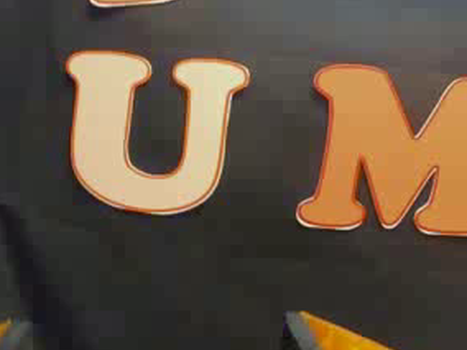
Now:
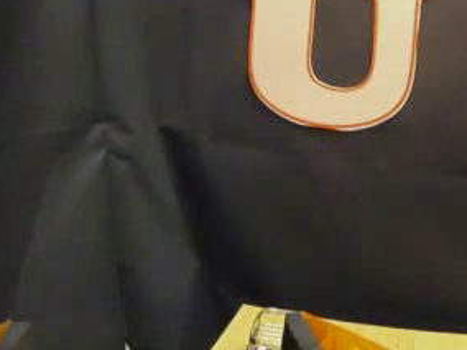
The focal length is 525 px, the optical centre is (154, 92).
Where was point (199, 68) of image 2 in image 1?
[32, 148]
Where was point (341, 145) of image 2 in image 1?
[157, 226]
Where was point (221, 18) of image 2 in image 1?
[51, 103]
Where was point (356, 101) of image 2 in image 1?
[167, 187]
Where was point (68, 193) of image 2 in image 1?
out of view
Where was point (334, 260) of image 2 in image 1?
[151, 331]
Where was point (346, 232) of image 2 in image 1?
[160, 306]
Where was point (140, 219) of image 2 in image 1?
out of view
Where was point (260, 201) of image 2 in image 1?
[79, 275]
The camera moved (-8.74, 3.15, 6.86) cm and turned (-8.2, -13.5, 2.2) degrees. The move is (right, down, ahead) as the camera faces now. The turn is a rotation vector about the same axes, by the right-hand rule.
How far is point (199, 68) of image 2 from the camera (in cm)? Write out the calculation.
Match in image 1: (32, 148)
Lens distortion: too large to triangulate
Estimated depth ≈ 92.9 cm
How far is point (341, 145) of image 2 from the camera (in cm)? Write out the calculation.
Match in image 1: (157, 226)
Lens distortion: too large to triangulate
Estimated depth ≈ 80.6 cm
